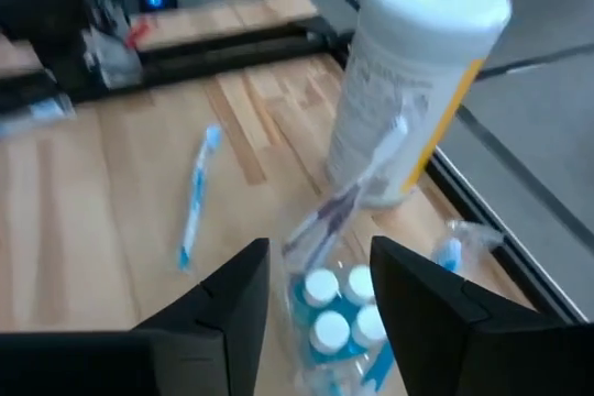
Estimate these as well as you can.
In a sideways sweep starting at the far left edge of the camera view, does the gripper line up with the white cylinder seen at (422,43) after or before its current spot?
after

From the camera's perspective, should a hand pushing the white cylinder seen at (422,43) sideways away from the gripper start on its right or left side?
left

